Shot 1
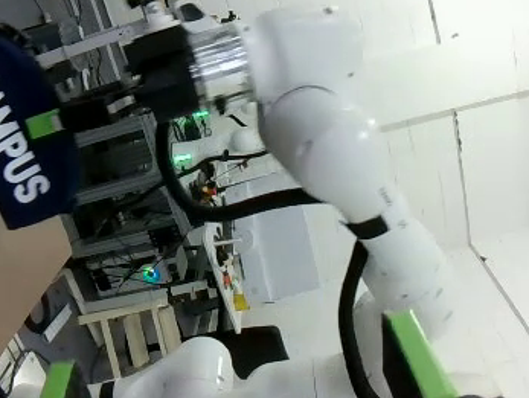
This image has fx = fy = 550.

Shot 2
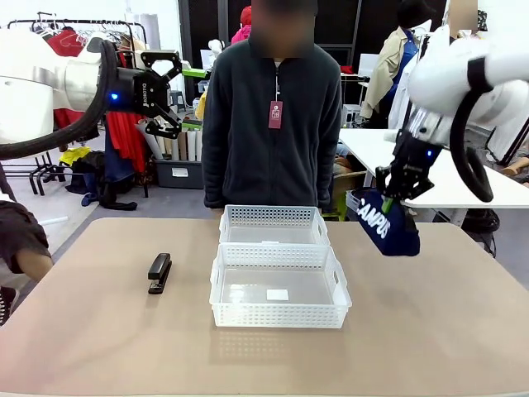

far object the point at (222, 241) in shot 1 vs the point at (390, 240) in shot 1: The point at (222, 241) in shot 1.
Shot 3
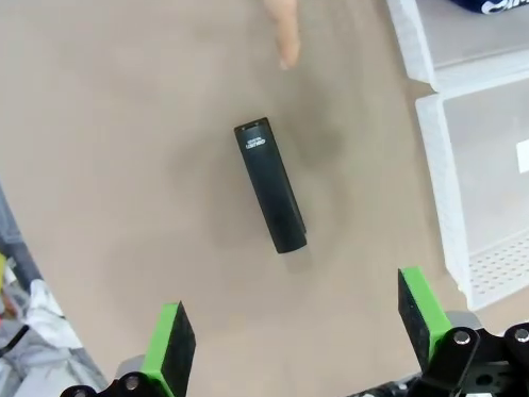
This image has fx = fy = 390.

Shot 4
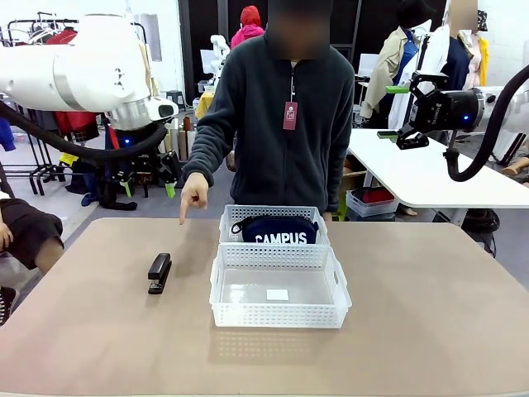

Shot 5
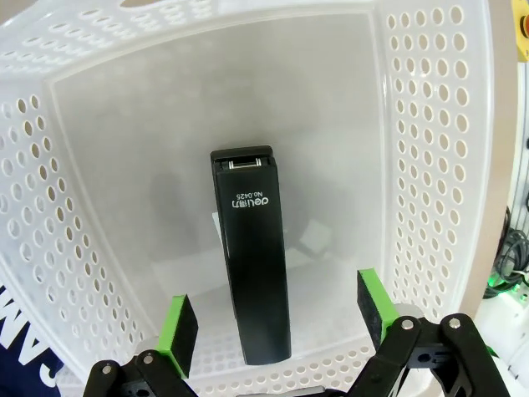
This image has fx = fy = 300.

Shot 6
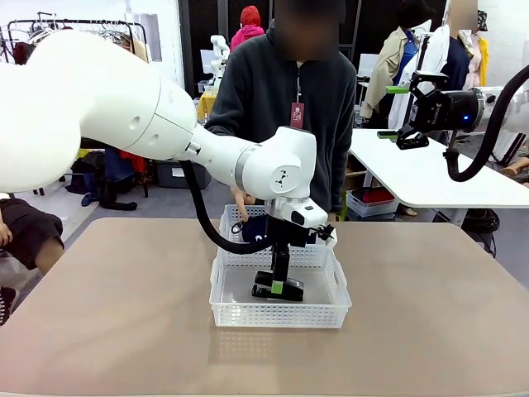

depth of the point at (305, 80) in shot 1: 550 mm.
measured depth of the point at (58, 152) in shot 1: 530 mm.
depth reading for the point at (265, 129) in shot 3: 317 mm.
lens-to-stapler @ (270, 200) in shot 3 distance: 319 mm.
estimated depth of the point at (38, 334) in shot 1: 2324 mm.
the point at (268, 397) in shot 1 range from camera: 731 mm.
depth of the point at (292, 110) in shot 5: 157 mm.
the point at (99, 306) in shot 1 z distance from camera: 2745 mm.
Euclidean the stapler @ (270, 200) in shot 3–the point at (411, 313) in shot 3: 207 mm.
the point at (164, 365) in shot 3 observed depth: 112 mm.
